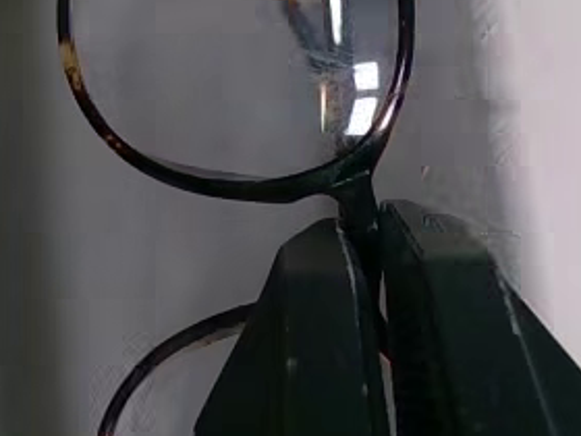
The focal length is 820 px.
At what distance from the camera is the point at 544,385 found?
2.63 inches

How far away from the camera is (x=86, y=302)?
0.131 metres

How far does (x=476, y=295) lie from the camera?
73mm

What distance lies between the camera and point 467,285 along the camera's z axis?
7.4 cm

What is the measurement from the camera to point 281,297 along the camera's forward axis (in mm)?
75

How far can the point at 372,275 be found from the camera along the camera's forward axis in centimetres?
8.8

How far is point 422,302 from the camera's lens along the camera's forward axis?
7.2 centimetres

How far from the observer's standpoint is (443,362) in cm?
6.6
